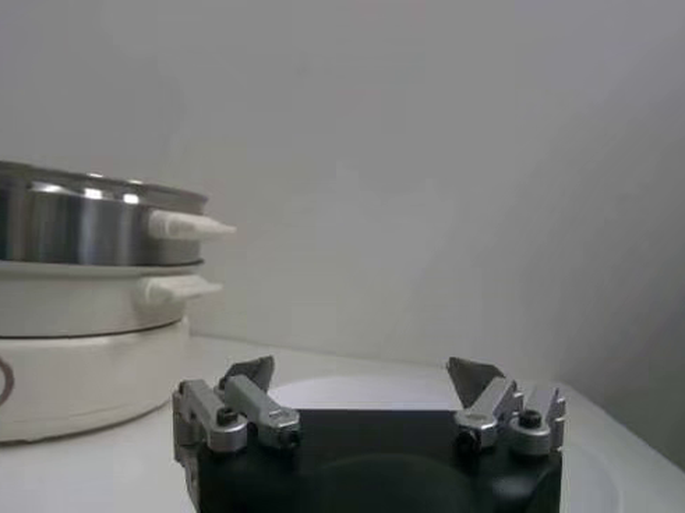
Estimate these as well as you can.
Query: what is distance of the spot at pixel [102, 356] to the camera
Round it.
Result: 39 centimetres
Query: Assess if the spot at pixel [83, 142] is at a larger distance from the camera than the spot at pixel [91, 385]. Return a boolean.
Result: true
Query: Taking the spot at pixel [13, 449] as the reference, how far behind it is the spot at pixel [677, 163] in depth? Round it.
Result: 34 centimetres
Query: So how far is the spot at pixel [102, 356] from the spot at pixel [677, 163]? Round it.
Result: 83 centimetres
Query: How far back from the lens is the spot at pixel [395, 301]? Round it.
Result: 75 centimetres
